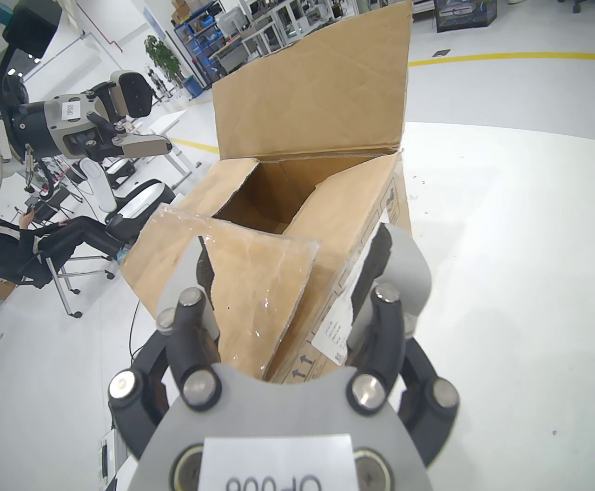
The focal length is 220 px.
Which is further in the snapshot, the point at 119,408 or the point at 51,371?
the point at 51,371

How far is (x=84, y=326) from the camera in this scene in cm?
174.6

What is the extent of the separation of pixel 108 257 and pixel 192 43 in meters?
5.474

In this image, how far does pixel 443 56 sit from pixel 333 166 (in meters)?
2.329

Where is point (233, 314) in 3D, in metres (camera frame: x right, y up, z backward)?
(-0.042, -0.059, -0.168)

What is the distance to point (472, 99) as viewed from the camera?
1.251 m

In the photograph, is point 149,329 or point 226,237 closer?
point 226,237

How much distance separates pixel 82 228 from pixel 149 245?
87.31 inches

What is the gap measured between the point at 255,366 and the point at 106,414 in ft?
5.365

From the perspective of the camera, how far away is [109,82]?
0.841ft

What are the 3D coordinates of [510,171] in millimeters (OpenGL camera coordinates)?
(318, 90, -293)

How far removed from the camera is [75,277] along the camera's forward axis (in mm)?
2363

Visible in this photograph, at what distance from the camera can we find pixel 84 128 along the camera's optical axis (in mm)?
217

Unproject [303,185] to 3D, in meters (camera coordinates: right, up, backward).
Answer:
(0.020, 0.068, -0.304)

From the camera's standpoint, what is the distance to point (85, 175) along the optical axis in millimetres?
1784

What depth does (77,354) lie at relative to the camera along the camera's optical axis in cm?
156.3

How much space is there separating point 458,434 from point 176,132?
544.1 cm

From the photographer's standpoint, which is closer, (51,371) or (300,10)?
(51,371)

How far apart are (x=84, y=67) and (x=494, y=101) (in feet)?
26.615

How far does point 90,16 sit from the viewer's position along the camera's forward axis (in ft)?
15.690

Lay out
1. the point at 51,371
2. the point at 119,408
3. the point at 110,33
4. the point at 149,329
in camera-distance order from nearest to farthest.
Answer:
the point at 119,408 < the point at 149,329 < the point at 51,371 < the point at 110,33

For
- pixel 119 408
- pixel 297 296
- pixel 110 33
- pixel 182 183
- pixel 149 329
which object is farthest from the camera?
pixel 110 33

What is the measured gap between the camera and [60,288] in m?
1.756
